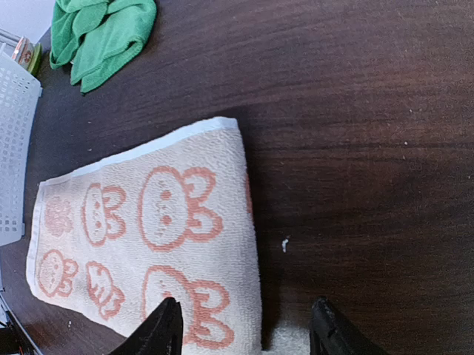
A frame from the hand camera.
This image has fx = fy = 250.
Prompt: how should u move the fingers to reach the pink towel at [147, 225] (side, height, depth)
Give it in millimetres. Use a full sentence.
Response: Your fingertips get to the pink towel if you move the hand 58 mm left, 3 mm up and 55 mm forward.

